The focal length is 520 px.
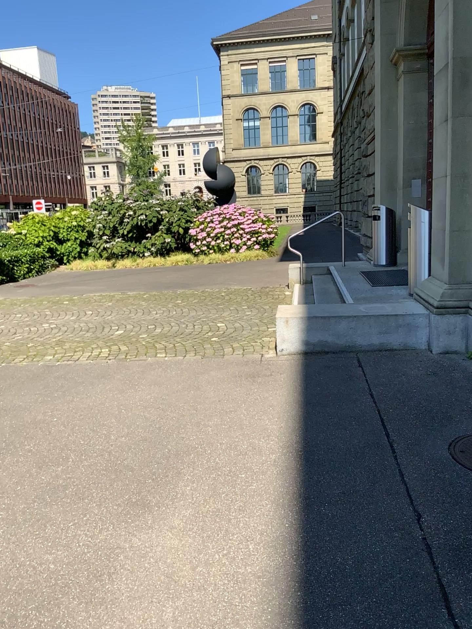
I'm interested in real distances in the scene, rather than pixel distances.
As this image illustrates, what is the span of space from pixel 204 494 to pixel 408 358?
9.12 ft

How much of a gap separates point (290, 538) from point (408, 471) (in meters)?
0.88

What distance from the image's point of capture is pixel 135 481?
3.05 meters

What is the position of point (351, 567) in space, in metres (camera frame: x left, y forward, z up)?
(-0.49, 2.21, -1.10)

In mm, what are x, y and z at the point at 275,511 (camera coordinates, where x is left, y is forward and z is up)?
(-207, 2688, -1043)

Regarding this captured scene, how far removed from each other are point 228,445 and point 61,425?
1.31m

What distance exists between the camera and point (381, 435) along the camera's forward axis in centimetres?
341

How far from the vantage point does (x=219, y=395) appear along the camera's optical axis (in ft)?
14.3

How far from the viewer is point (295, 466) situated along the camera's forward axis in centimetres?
312

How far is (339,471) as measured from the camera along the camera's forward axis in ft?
9.84

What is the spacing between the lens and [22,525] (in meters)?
2.66

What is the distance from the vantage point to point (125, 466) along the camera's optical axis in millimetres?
3221

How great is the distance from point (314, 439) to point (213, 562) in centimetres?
129

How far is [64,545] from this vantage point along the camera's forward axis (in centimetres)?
248

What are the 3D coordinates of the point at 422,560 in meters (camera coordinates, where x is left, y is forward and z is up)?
(-0.80, 2.22, -1.07)

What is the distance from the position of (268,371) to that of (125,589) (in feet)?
9.62

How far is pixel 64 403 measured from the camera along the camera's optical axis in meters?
4.32
